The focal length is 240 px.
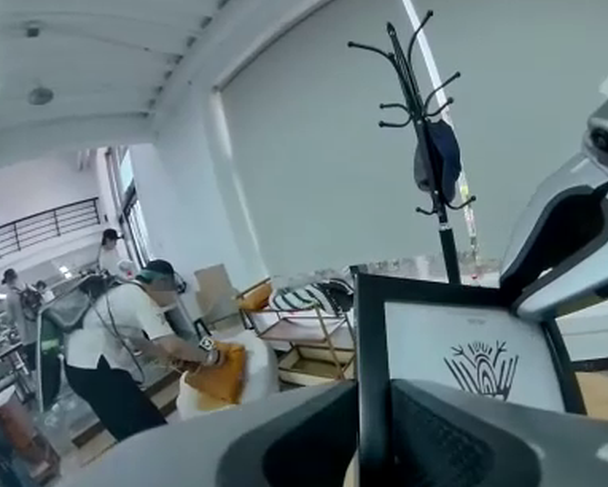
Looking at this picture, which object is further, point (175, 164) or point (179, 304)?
point (179, 304)

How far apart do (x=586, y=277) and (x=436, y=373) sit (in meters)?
0.098

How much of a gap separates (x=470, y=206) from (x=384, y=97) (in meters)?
0.812

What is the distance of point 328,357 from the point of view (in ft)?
5.969

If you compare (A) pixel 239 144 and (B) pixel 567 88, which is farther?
(A) pixel 239 144

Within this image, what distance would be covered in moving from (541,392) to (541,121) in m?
1.406

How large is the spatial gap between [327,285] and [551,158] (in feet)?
4.773

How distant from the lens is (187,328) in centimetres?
310.0

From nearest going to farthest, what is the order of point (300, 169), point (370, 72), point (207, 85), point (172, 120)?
point (370, 72) → point (300, 169) → point (207, 85) → point (172, 120)

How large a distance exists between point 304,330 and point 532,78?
2.073 metres

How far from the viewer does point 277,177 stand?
196.1cm

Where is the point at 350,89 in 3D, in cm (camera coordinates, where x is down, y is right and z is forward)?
(-97.3, 24.3, 138.5)

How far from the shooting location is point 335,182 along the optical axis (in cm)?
161.8

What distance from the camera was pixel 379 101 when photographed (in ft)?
4.218

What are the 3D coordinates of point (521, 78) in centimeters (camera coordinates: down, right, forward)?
(-89.6, 100.6, 77.1)

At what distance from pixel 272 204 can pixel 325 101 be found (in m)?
0.908

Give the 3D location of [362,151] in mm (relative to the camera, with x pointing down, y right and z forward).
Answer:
(-578, 338, 1437)

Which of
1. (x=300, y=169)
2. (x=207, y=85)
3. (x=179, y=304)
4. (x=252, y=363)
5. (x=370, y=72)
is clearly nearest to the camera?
(x=370, y=72)

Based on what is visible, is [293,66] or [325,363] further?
[325,363]

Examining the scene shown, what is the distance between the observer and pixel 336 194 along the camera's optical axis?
1.635 m

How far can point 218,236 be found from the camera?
2381mm

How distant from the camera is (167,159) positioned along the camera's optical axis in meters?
2.782

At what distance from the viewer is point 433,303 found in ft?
0.425
